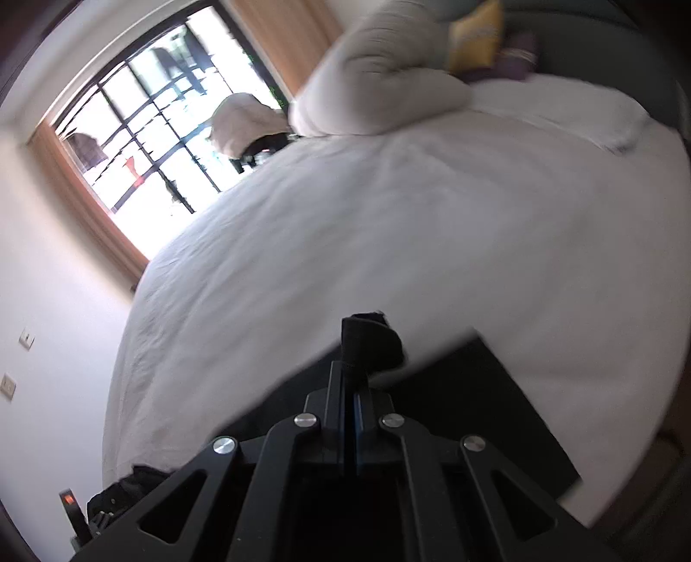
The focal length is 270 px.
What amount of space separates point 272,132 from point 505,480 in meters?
2.17

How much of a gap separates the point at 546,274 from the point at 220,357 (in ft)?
1.51

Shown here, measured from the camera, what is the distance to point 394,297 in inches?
12.38

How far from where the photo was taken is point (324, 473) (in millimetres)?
66

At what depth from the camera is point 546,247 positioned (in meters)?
0.26

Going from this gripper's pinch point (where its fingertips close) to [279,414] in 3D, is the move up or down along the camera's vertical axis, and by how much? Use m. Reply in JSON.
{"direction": "down", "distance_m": 0.092}

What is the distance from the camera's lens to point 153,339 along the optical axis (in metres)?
0.52

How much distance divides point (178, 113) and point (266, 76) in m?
0.85

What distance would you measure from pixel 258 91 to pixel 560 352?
2.66 m

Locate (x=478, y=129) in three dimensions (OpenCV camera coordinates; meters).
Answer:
(0.345, -0.440, 0.534)

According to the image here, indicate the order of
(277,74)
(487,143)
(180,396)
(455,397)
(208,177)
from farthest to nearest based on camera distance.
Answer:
1. (208,177)
2. (277,74)
3. (487,143)
4. (180,396)
5. (455,397)

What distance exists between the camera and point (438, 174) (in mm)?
457

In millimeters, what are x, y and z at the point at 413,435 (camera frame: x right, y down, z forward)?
(20, 42, 71)

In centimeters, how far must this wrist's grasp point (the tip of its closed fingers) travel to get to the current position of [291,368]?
19.9

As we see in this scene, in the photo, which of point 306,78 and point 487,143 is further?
point 306,78

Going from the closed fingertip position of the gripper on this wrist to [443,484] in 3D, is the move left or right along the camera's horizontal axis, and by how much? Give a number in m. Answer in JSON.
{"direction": "right", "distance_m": 0.022}

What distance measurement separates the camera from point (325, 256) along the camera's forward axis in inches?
16.79

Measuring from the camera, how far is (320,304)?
0.36m

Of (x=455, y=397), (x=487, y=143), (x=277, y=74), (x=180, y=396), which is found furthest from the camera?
(x=277, y=74)

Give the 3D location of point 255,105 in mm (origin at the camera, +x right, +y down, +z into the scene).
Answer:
(-693, -1439, 1521)

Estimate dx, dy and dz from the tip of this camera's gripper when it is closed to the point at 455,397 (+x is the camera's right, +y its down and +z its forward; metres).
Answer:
(0.094, 0.052, 0.080)

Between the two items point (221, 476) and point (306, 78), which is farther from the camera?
point (306, 78)

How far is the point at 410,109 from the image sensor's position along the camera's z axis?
0.65 m

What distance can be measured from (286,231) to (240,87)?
2.22 meters

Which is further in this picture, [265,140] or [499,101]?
[265,140]

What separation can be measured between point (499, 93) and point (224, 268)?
1.02 meters

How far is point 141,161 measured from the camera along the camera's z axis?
1636mm
